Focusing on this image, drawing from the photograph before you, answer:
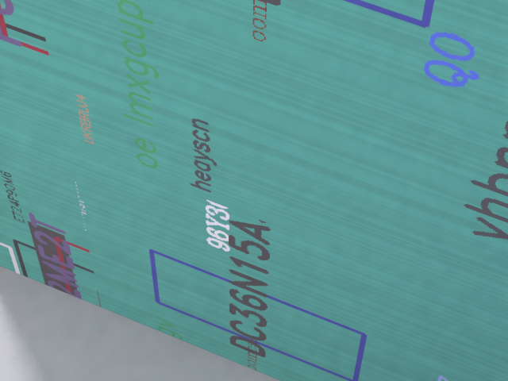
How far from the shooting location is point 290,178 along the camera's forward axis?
34.0 centimetres

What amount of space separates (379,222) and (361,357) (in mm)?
85

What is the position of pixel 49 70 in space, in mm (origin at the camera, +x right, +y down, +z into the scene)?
(-57, -33, 347)

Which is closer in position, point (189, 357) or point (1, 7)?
point (1, 7)

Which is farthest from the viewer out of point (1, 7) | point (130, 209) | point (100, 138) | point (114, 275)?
point (114, 275)

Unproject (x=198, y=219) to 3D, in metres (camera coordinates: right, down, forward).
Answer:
(-0.017, 0.009, 0.381)

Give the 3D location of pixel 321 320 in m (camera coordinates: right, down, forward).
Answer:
(0.022, 0.042, 0.401)

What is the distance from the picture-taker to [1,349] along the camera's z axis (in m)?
0.461

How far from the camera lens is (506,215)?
31.1 cm

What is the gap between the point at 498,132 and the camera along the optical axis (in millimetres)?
286

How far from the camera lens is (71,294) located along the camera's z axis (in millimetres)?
471

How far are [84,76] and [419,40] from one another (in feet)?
0.354

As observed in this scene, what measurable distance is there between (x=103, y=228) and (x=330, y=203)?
0.102 meters

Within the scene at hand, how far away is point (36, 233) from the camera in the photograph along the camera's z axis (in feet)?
1.442

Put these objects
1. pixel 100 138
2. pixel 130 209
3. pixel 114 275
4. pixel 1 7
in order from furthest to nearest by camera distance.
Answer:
pixel 114 275 > pixel 130 209 > pixel 100 138 > pixel 1 7

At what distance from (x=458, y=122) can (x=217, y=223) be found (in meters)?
0.109

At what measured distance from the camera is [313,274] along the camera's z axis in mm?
378

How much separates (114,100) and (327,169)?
0.063m

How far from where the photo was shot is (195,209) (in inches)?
14.82

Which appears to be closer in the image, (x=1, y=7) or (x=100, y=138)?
(x=1, y=7)

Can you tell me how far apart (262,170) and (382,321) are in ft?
0.238

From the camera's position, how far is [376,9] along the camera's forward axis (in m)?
0.269

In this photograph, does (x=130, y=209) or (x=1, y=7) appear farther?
(x=130, y=209)
